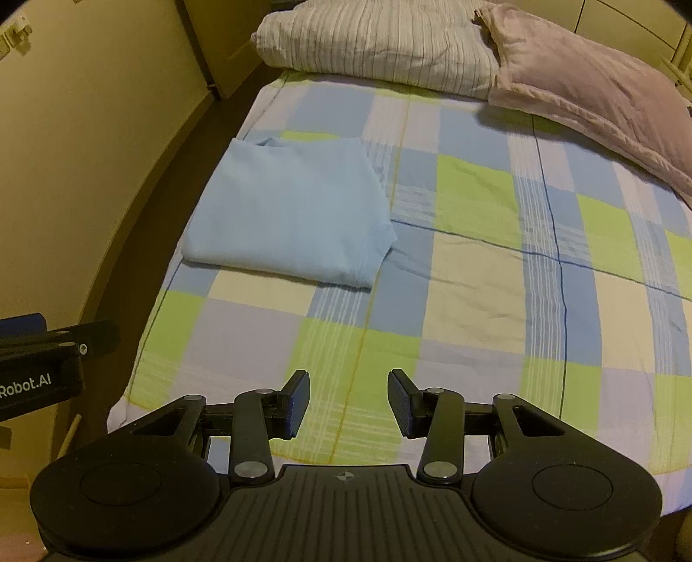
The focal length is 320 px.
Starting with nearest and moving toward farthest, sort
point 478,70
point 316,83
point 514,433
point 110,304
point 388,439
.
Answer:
point 514,433, point 388,439, point 478,70, point 316,83, point 110,304

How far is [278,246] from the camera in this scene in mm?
418

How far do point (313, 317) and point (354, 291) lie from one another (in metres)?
0.059

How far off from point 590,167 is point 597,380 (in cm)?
45.0

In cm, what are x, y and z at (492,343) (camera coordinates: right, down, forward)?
(19.3, 5.4, 36.7)

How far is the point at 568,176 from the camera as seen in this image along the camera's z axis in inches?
18.54

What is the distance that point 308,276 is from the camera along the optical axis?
0.404m

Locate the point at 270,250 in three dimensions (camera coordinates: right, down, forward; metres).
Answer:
(-0.090, -0.067, 0.416)

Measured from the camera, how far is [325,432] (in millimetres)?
334

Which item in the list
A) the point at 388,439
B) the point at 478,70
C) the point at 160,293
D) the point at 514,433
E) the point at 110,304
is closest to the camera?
the point at 514,433

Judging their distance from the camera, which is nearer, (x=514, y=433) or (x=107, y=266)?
(x=514, y=433)

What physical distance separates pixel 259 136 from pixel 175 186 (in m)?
1.092

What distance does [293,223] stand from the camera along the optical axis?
43.3 cm

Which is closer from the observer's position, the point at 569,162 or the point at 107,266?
the point at 569,162

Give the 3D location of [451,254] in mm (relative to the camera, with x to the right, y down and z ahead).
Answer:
(154, -63, 419)

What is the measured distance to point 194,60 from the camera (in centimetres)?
133.4

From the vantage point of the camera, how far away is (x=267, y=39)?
1.570 ft

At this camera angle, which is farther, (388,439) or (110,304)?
(110,304)

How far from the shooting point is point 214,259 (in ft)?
1.362

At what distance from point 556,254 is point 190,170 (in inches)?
61.25

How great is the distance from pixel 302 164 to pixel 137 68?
1343mm

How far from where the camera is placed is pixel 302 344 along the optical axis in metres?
0.373

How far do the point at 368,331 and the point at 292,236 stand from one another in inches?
6.45
